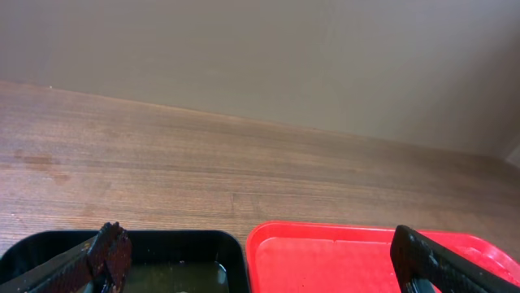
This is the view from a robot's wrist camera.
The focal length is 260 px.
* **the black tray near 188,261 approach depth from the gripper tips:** 119 mm
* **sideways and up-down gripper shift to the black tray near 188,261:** left: 73 mm and down: 151 mm
